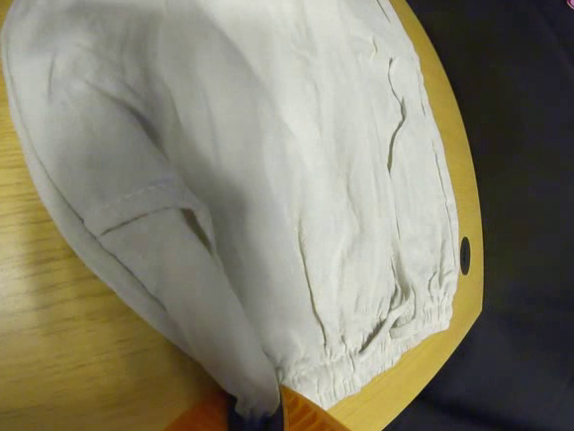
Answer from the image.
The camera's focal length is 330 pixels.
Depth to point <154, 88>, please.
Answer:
About 10.6 centimetres from the camera.
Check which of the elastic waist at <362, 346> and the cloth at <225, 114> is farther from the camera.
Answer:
The elastic waist, I'd say.
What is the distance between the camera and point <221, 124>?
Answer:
12.4 centimetres or so.
